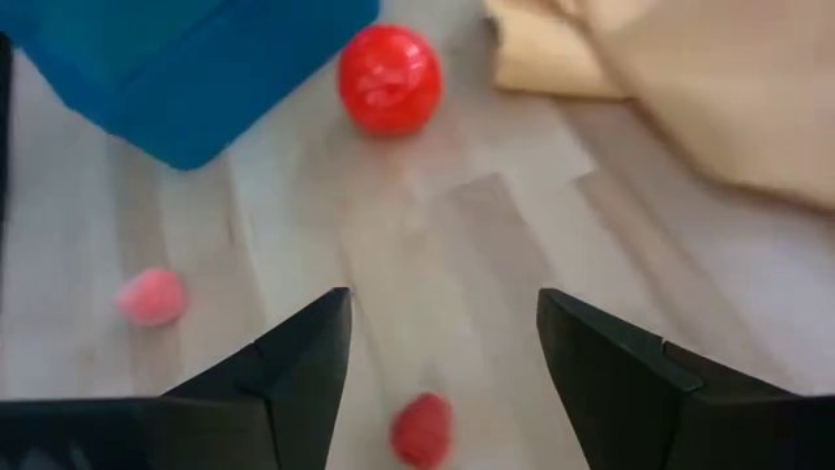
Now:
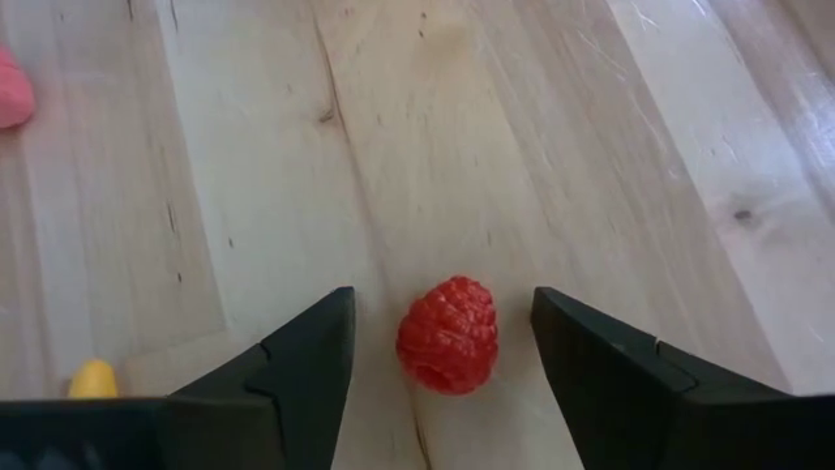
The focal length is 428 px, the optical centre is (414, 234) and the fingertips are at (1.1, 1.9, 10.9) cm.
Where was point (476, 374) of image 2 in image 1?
[436, 453]
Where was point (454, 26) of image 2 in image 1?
[420, 228]
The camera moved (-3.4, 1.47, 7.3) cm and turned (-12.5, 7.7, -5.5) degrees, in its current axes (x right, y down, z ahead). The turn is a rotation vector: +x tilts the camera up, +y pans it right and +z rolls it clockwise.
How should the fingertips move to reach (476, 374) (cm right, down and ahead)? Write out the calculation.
Same point in image 1: (436, 453)
Lens distortion: small
Corrected for the turn = (436, 453) rotated by (12.5, -7.7, 5.5) degrees = (364, 345)
Disparity in x = 364 - 476 = -112 px
Pixels from centre = 364 - 414 = -50 px
Depth = (focal length * move right - pixels from centre * move ahead) / disparity = (428 * (-3.4) - (-50) * 7.3) / (-112) = (-1455.2 - (-365)) / (-112) = -1090.2 / (-112) = 9.7 cm
Right of the camera = (x - centre x) * depth / focal length = (476 - 414) * 9.7 / 428 = 1.4 cm
Down from the camera = (y - centre y) * depth / focal length = (374 - 234) * 9.7 / 428 = 3.2 cm
From the fingertips = (right, down, depth) - fingertips = (1.4, 3.2, 9.7) - (1.1, 1.9, 10.9) = (0.3, 1.3, -1.2) cm
Between the fingers? yes
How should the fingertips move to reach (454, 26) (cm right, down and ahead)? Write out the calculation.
Same point in image 1: (420, 228)
Lens distortion: small
Corrected for the turn = (420, 228) rotated by (12.5, -7.7, 5.5) degrees = (367, 130)
Disparity in y = 130 - 26 = 104 px
Pixels from centre = 130 - 234 = -104 px
Depth = (focal length * move down - pixels from centre * move ahead) / disparity = (428 * 1.47 - (-104) * 7.3) / 104 = (629.16 - (-759.2)) / 104 = 1388.36 / 104 = 13.3 cm
Right of the camera = (x - centre x) * depth / focal length = (454 - 414) * 13.3 / 428 = 1.2 cm
Down from the camera = (y - centre y) * depth / focal length = (26 - 234) * 13.3 / 428 = -6.5 cm
From the fingertips = (right, down, depth) - fingertips = (1.2, -6.5, 13.3) - (1.1, 1.9, 10.9) = (0.1, -8.4, 2.4) cm
Between the fingers? no
